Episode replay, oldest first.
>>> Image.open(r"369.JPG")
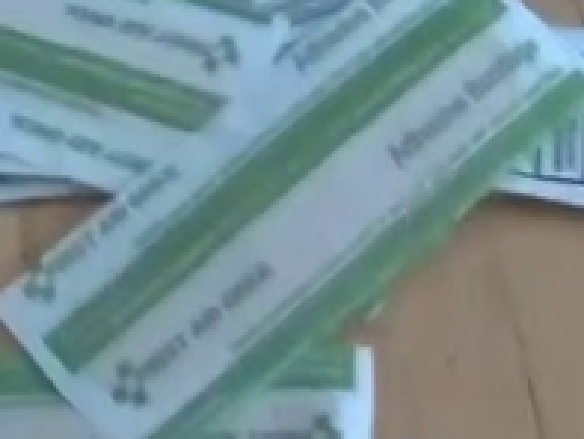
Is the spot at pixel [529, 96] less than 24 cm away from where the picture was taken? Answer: Yes
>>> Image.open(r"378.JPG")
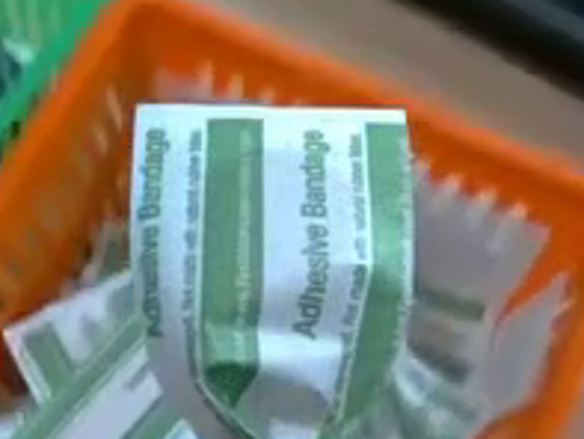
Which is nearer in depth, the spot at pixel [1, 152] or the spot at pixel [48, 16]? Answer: The spot at pixel [1, 152]
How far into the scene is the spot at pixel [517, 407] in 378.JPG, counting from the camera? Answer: 17.7 cm
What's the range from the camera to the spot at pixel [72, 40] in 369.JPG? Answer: 14.7 cm
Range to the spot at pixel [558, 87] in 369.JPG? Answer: 14.9 cm
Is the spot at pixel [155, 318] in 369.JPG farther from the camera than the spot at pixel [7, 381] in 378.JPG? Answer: No
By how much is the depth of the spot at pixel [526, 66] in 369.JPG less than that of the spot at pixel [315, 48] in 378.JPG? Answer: 11.0 cm
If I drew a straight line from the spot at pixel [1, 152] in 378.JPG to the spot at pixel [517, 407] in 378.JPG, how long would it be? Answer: 11.0 cm
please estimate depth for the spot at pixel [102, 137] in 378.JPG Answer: 20.4 cm
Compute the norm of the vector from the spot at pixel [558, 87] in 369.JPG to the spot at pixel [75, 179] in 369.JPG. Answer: 7.2 cm
